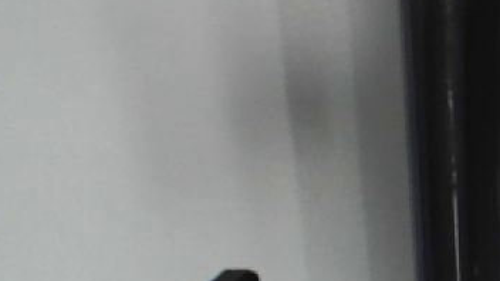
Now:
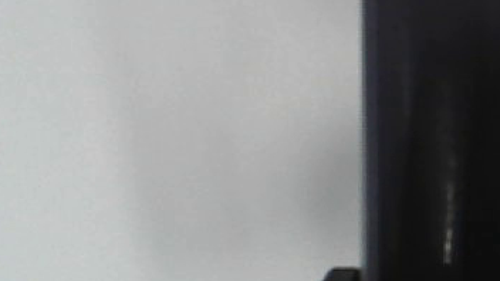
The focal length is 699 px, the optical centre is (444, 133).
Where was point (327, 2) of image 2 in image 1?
out of view
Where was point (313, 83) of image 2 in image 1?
out of view
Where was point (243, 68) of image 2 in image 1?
out of view
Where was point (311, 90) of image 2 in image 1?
out of view
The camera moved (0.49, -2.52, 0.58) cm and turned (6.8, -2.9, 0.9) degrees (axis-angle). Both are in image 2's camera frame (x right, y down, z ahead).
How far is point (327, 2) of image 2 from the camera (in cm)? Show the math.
Match in image 1: out of view, so can't triangulate
Depth ~ 17.6 cm
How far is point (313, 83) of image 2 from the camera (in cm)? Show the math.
Match in image 1: out of view, so can't triangulate
Depth ~ 17.9 cm
